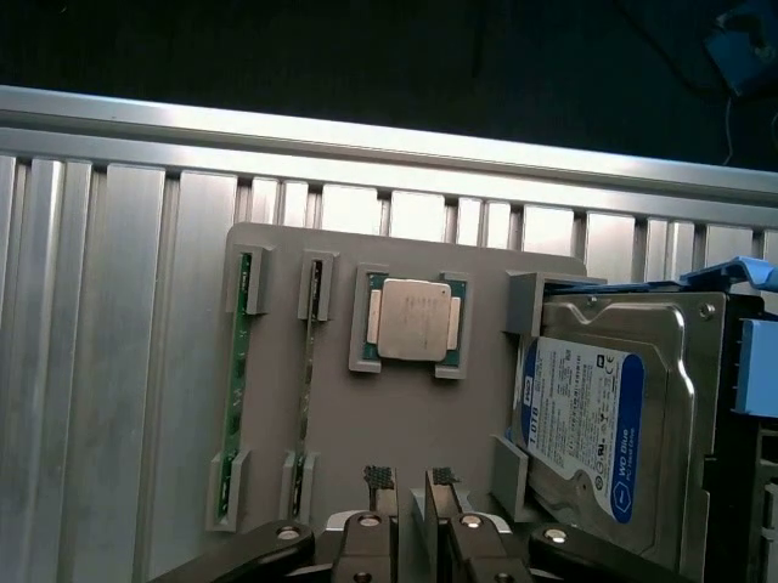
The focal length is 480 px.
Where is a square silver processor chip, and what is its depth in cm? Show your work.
Position in the image: (415, 306)
Edge pixels: (411, 360), (417, 280)
Span in the image = sqrt((417 - 411)^2 + (360 - 280)^2) = 80 px
Real span ≈ 4.3 cm
Depth = focal length * real span / span in the image = 480 * 4.3 / 80 = 25.8 cm
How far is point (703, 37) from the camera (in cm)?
122.7
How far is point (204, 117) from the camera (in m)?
0.268
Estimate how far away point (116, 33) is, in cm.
107.9
